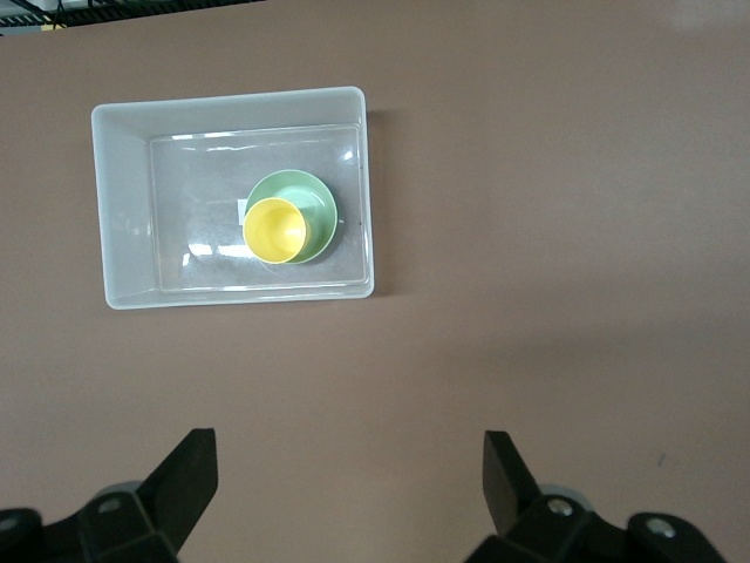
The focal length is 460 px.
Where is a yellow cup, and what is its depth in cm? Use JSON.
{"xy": [274, 228], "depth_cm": 53.7}
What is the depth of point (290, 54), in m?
0.610
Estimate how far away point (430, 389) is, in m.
0.627
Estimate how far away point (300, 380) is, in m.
0.633
